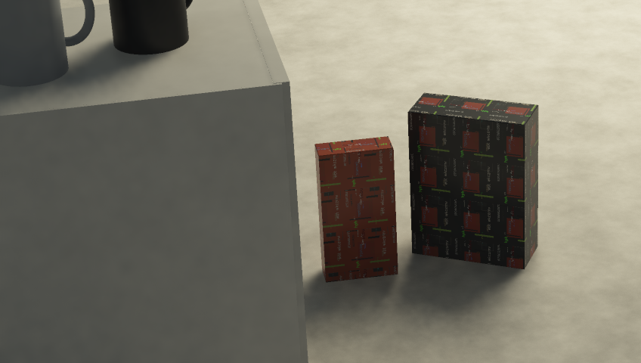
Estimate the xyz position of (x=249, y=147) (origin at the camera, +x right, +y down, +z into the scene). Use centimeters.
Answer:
(-7.2, -3.4, 167.0)

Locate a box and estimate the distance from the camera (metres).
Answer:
[474, 179], 2.153 metres

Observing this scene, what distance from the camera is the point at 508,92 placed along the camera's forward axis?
2.713 metres

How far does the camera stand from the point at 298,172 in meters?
2.483

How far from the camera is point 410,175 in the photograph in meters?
2.186

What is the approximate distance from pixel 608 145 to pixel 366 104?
1.359ft

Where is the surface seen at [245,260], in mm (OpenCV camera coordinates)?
(-79, 82, 1725)

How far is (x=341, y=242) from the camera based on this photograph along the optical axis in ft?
7.076

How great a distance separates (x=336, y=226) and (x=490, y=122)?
0.241 m

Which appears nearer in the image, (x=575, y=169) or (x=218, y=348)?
(x=218, y=348)

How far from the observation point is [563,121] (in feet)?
8.528

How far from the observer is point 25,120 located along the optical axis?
1.618 m

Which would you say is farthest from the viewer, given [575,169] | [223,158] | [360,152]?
[575,169]

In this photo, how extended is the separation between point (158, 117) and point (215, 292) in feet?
0.689

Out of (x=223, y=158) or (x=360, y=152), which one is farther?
(x=360, y=152)

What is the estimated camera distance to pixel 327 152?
82.93 inches

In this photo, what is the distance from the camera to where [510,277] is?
2168mm

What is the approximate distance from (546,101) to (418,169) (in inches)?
21.98
